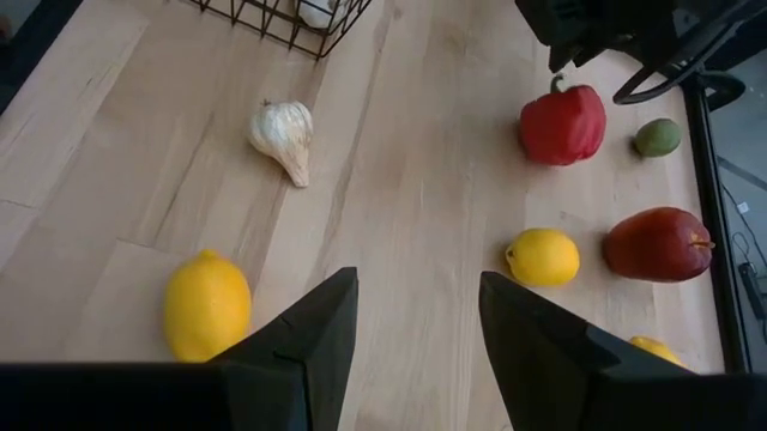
Weighing the lemon at (209, 292) against the garlic bulb at (281, 123), the one closer to the hand is the lemon.
